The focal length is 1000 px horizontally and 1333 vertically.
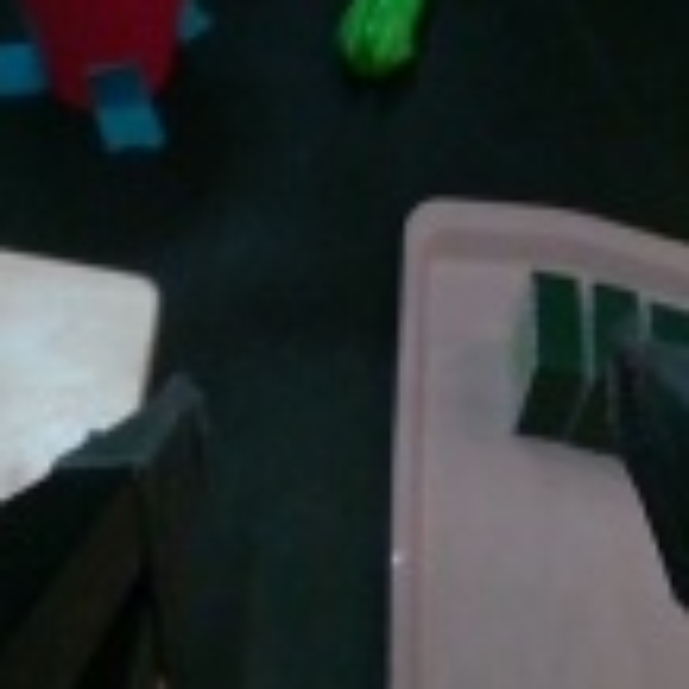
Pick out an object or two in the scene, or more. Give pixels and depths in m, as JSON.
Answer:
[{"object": "small block", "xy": [565, 338], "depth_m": 0.389}]

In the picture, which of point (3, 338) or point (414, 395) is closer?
point (3, 338)

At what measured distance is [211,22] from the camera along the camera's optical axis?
0.501 metres

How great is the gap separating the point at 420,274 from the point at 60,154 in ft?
0.549

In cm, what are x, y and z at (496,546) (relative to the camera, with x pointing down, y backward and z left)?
(5.9, -38.9, -5.9)

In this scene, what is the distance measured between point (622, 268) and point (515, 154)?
0.071 meters

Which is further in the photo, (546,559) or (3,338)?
(546,559)

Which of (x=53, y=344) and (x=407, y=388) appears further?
(x=407, y=388)

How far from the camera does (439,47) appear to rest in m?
0.515

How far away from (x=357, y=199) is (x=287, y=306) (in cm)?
5.8

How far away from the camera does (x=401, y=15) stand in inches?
19.21

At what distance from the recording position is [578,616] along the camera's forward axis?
1.247 feet

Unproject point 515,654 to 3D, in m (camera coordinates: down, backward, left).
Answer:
(0.086, -0.371, -0.063)

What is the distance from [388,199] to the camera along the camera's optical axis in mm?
465

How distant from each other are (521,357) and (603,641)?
8.9 centimetres

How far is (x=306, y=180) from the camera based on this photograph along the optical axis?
1.516 feet

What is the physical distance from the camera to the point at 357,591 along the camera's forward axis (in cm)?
37.8

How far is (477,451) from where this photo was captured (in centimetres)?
40.7
